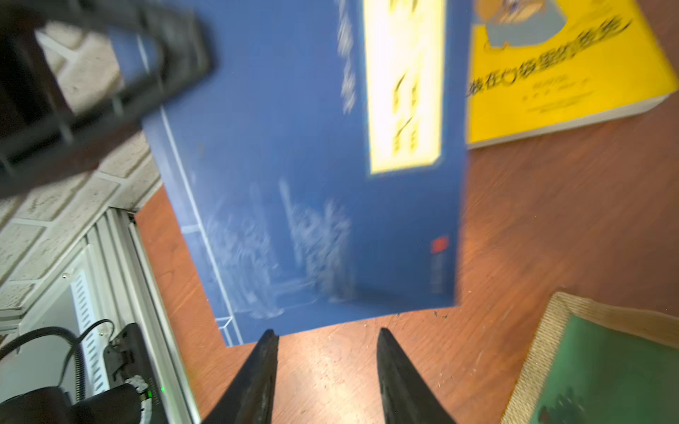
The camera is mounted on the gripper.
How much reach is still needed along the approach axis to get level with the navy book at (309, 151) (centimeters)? About 3.8cm.
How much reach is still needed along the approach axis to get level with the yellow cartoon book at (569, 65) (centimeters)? About 19.2cm.
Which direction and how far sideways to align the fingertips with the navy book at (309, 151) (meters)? Left by 0.010m.
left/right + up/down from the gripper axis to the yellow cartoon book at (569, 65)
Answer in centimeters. Right by 21.9cm and up by 10.1cm.
